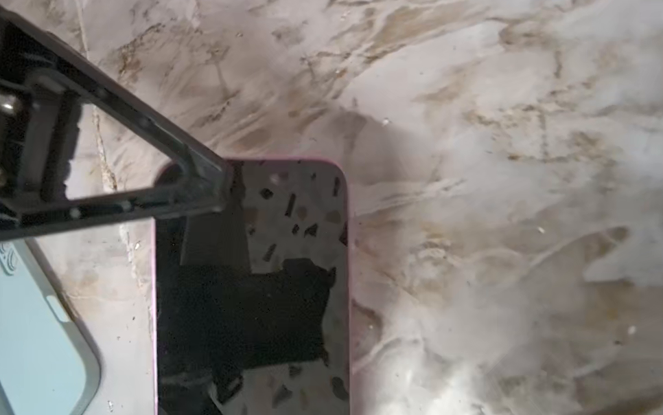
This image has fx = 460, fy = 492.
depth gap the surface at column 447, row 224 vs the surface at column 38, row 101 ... 55 millimetres
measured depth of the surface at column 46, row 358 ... 272 millimetres
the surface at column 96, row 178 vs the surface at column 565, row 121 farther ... the surface at column 96, row 178
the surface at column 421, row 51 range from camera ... 208 millimetres
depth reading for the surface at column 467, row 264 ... 185 millimetres
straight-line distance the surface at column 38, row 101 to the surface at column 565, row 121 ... 183 millimetres
